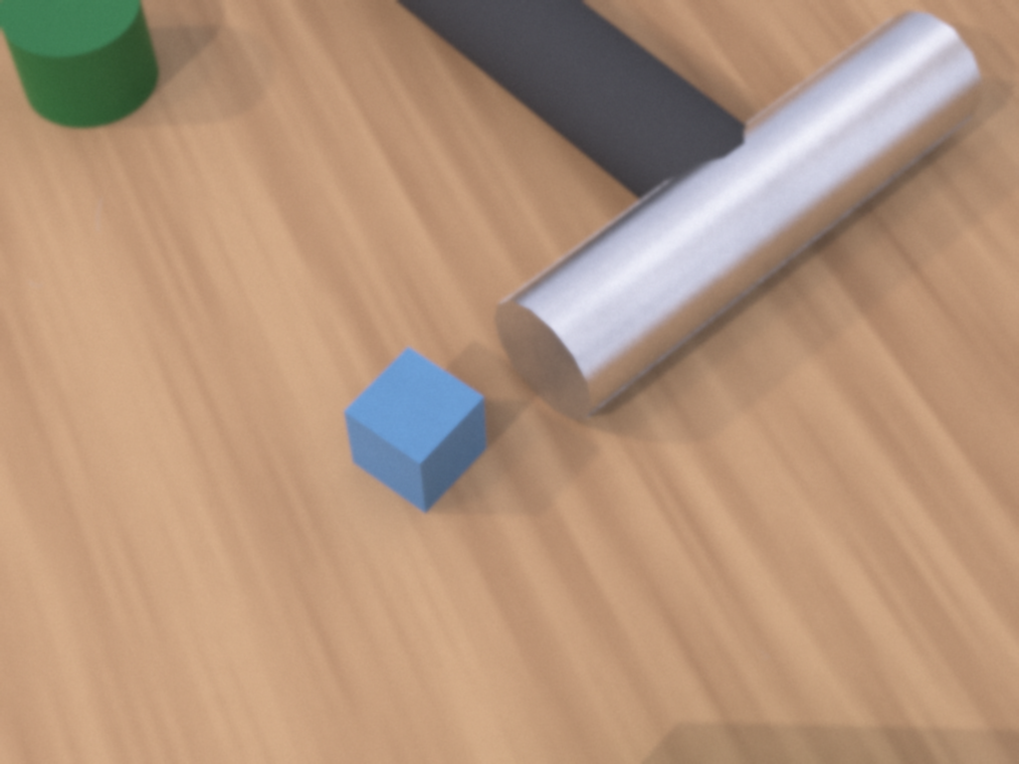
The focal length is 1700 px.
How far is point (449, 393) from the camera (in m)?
0.307
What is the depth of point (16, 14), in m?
0.357
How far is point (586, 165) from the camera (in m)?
0.360
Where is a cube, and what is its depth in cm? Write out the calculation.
Pixel: (416, 429)
Edges: (364, 391), (469, 465)
Span in pixels = √((469 − 364)² + (465 − 391)²) = 128 px
True span ≈ 2.5 cm
Distance = focal length × true span / span in pixels = 1700 × 2.5 / 128 = 33.2 cm
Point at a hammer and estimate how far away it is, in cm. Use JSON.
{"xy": [692, 175], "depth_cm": 32.6}
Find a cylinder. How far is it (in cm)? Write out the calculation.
Pixel: (81, 58)
Edges: (14, 64), (157, 64)
Span in pixels = 157 − 14 = 143 px
True span ≈ 3.0 cm
Distance = focal length × true span / span in pixels = 1700 × 3.0 / 143 = 35.7 cm
